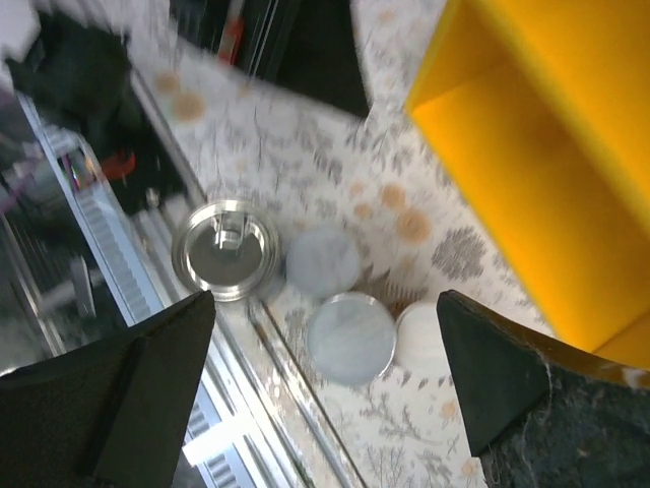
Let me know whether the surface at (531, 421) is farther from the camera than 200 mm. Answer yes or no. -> no
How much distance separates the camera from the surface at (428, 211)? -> 443 mm or so.
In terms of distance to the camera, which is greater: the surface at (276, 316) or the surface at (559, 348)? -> The surface at (276, 316) is the farther one.
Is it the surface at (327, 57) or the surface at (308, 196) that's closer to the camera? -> The nearer one is the surface at (327, 57).
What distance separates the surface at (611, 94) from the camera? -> The depth is 261 mm.
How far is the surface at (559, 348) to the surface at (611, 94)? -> My estimate is 253 mm.
